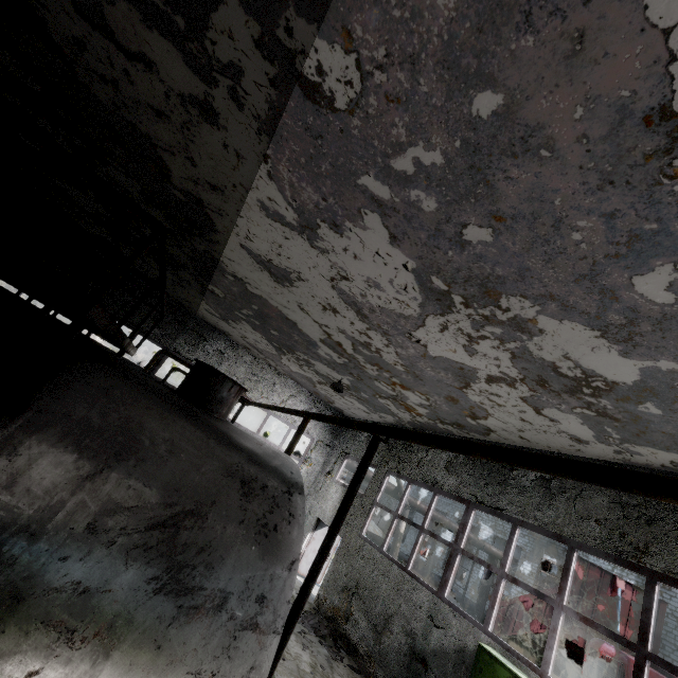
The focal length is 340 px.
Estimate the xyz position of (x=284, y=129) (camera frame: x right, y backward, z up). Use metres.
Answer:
(-0.66, -4.08, 2.52)

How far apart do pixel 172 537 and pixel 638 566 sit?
7930 mm

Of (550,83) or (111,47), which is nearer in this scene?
(550,83)

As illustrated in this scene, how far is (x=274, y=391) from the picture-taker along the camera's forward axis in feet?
53.9

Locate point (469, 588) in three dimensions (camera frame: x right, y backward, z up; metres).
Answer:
(12.02, -31.14, -22.92)

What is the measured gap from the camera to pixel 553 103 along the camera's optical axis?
103 inches

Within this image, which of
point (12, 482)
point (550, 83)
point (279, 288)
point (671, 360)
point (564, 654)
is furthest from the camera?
point (564, 654)

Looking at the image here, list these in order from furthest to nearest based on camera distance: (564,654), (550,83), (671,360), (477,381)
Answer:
1. (564,654)
2. (477,381)
3. (671,360)
4. (550,83)

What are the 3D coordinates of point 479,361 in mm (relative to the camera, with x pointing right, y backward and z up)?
(2680, -6473, -435)

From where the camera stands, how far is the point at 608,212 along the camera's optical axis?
309 cm

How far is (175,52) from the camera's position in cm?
390

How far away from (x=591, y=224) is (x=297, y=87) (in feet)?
10.7

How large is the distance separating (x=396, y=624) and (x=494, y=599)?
9.72 ft

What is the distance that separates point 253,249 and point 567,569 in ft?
30.0

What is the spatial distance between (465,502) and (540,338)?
648 centimetres

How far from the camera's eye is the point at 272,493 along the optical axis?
11.2 feet

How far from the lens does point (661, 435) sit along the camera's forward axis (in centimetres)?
563

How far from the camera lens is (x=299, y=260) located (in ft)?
21.4

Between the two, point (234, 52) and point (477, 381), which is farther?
point (477, 381)

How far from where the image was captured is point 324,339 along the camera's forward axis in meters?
9.61

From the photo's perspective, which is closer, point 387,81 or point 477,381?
point 387,81

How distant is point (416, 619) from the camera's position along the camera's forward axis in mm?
8625

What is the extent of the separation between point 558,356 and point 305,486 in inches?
559
